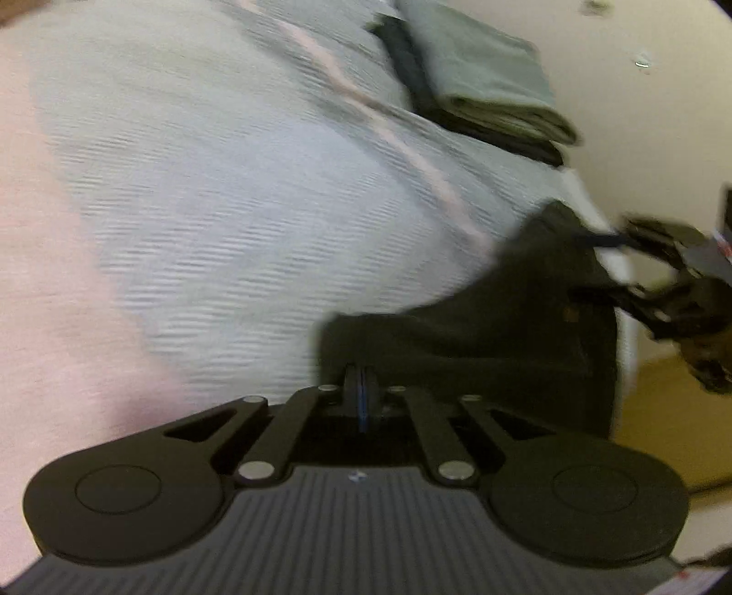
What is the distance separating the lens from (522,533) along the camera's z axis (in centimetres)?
4.5

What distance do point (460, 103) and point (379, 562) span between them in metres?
0.317

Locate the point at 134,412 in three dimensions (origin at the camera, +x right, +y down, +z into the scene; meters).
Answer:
(-0.085, 0.039, 0.099)

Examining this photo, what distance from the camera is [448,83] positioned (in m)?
0.248

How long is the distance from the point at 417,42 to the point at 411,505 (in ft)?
1.187

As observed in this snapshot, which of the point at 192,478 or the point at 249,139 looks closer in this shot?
the point at 192,478

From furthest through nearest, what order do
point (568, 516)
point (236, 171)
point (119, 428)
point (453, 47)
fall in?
point (453, 47) > point (236, 171) > point (119, 428) > point (568, 516)

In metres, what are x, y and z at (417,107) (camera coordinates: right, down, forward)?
(0.045, -0.174, 0.260)

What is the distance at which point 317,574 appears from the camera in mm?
40

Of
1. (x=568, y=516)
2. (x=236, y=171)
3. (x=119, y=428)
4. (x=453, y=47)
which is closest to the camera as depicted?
(x=568, y=516)

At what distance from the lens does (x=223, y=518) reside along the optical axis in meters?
0.049

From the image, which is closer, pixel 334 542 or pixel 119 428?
pixel 334 542

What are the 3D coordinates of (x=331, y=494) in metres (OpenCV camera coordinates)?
(-0.007, 0.036, 0.058)

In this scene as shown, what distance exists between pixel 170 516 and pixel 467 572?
0.171 feet

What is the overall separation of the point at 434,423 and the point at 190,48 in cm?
27.2

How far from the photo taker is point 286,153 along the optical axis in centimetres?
17.3

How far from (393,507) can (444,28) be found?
38.9 cm

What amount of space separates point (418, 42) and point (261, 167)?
0.770 feet

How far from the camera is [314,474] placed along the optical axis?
64 mm

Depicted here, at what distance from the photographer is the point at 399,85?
26.1 cm

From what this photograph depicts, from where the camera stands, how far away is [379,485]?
2.40 inches

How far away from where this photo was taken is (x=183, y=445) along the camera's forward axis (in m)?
0.068
